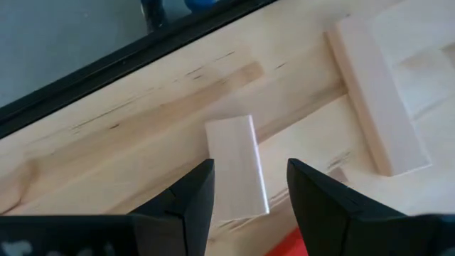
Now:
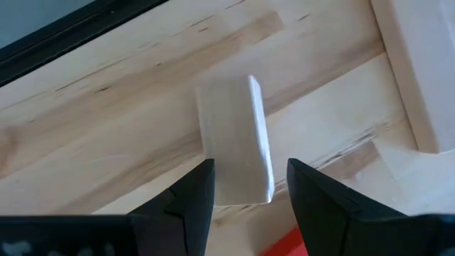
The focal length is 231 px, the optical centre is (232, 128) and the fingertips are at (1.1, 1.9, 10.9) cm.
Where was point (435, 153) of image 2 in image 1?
[391, 176]
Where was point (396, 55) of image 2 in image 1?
[354, 96]
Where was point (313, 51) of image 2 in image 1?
[289, 93]
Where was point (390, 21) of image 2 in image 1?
[348, 70]
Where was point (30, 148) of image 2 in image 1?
[50, 177]
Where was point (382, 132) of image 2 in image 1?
[348, 160]
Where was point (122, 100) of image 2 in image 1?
[131, 135]
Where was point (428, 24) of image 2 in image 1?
[377, 73]
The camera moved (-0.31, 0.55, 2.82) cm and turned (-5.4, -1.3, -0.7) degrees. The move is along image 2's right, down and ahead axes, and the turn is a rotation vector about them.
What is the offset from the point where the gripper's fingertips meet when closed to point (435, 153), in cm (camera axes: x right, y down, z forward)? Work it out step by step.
Same point in image 1: (391, 176)
Lens distortion: small
Without the rotation = (391, 176) rotated by (5.4, 1.3, 0.7) degrees = (396, 156)
Parallax in x = 396 - 435 = -39 px
Pixels from centre = 396 - 232 = 164 px
Depth = (focal length * move right - pixels from centre * move ahead) / parallax = (231 * (-0.31) - 164 * 2.82) / (-39) = (-71.61 - 462.48) / (-39) = -534.09 / (-39) = 13.7 cm
Right of the camera: about 12.2 cm
Down from the camera: about 1.5 cm
From the fingertips = (right, down, depth) - fingertips = (12.2, 1.5, 13.7) - (1.1, 1.9, 10.9) = (11.1, -0.4, 2.8) cm
If I closed now, would that point be between the fingertips? no
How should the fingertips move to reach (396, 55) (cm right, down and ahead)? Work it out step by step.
Same point in image 1: (354, 96)
Lens distortion: small
Without the rotation = (354, 96) rotated by (5.4, 1.3, 0.7) degrees = (364, 74)
Parallax in x = 364 - 396 = -32 px
Pixels from centre = 364 - 232 = 132 px
Depth = (focal length * move right - pixels from centre * move ahead) / parallax = (231 * (-0.31) - 132 * 2.82) / (-32) = (-71.61 - 372.24) / (-32) = -443.85 / (-32) = 13.9 cm
Right of the camera: about 10.0 cm
Down from the camera: about -4.5 cm
From the fingertips = (right, down, depth) - fingertips = (10.0, -4.5, 13.9) - (1.1, 1.9, 10.9) = (8.9, -6.4, 3.0) cm
If I closed now, would that point be between the fingertips? no
